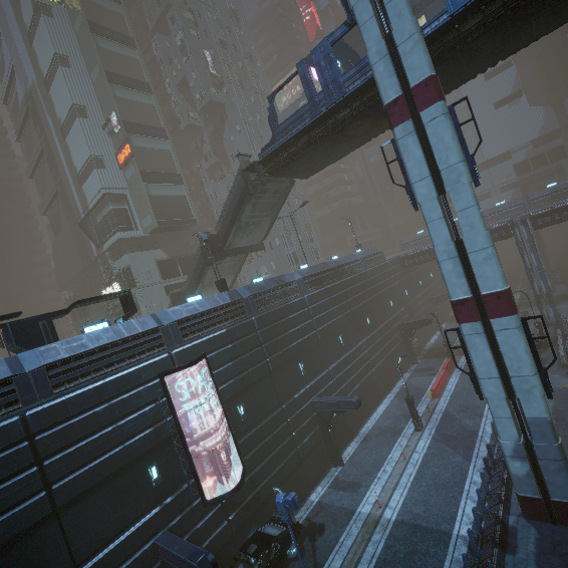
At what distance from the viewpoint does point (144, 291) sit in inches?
1417

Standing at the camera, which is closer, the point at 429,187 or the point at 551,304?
the point at 429,187

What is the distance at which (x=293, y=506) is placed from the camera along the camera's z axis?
1218 cm

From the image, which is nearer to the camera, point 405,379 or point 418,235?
point 405,379

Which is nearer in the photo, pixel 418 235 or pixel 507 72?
pixel 418 235

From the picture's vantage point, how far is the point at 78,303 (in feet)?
53.3

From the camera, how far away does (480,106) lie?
216ft

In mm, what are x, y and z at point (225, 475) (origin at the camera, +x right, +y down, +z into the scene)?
(-3033, 9877, 16432)

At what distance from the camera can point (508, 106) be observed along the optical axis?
6320 cm

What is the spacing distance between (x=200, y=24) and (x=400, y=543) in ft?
209

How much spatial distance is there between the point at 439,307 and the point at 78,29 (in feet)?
185

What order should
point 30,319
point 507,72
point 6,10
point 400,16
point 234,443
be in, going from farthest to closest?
point 507,72
point 6,10
point 234,443
point 30,319
point 400,16

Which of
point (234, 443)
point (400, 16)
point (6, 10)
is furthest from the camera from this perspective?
point (6, 10)

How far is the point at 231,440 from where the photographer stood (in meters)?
17.4

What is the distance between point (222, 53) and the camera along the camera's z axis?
161 ft

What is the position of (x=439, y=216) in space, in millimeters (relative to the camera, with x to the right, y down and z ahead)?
(6606, -2879, 13769)

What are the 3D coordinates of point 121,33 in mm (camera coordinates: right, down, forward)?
(-19832, -30604, 39557)

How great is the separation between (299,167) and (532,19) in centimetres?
1234

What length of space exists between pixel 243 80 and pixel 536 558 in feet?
205

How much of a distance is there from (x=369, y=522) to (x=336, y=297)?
53.4 feet

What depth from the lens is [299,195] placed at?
54656 millimetres

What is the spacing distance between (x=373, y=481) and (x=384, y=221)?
63.8 metres

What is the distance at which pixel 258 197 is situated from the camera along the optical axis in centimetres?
2324
